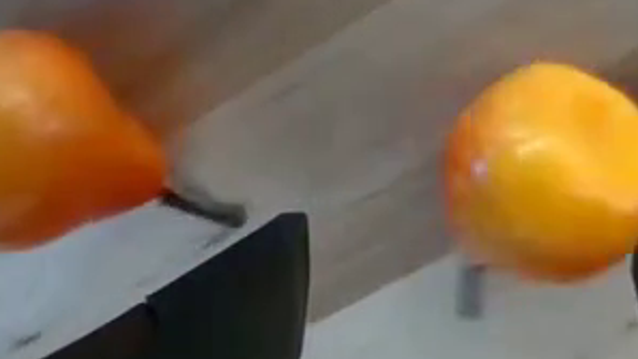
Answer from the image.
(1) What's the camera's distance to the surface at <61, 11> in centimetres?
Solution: 11.8
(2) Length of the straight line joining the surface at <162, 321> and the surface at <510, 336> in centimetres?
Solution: 8.0
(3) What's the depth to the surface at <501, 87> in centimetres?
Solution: 9.9
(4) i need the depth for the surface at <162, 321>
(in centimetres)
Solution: 7.3
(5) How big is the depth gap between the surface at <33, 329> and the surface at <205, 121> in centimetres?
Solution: 2.3
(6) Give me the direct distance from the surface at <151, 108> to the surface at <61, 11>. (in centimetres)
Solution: 2.1
